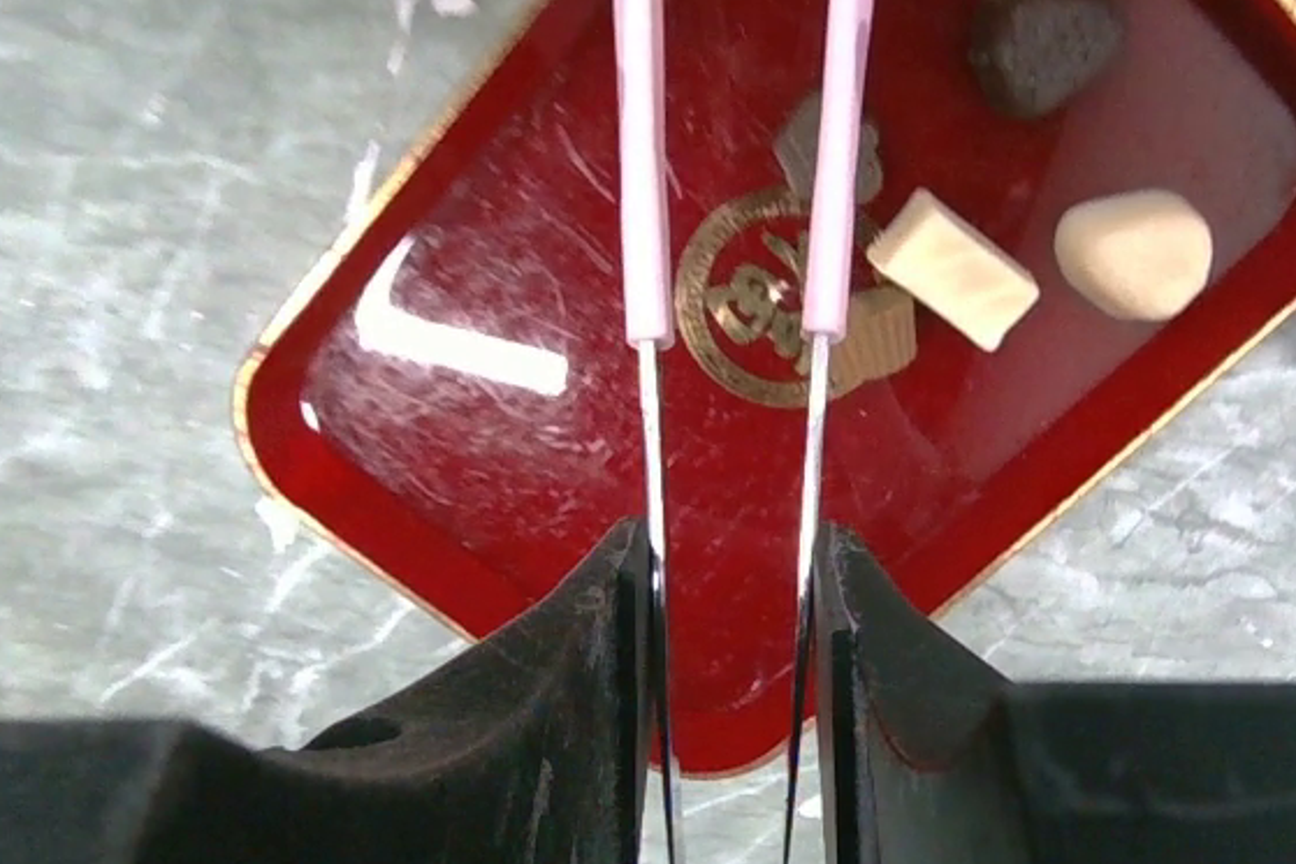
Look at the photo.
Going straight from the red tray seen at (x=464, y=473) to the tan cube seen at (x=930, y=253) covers 0.13m.
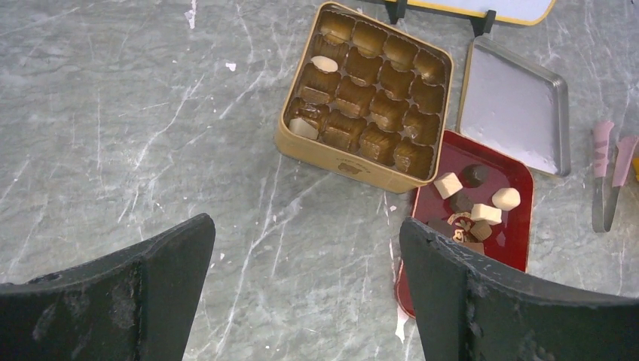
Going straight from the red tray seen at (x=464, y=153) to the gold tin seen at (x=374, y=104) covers 0.16m.
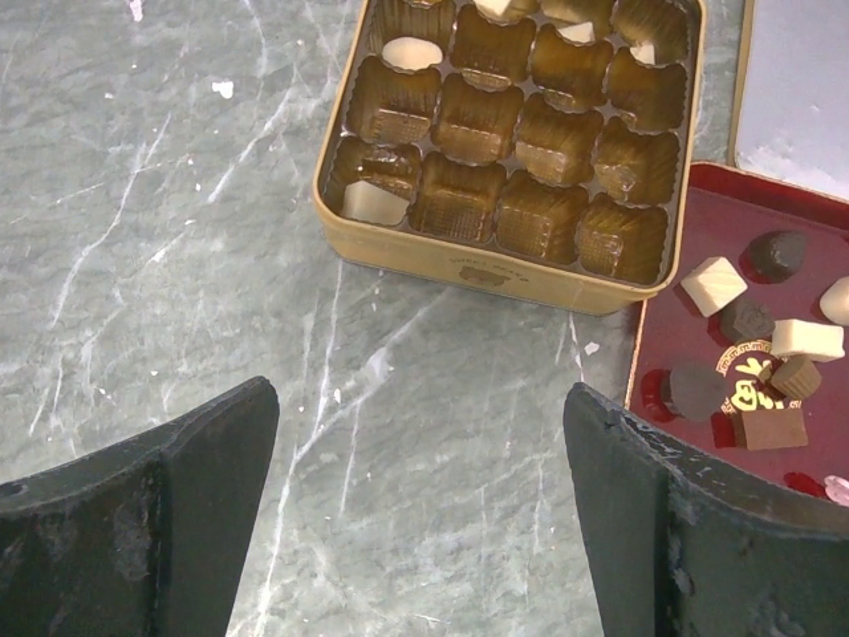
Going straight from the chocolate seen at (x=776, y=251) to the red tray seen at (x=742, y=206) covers 0.04m.
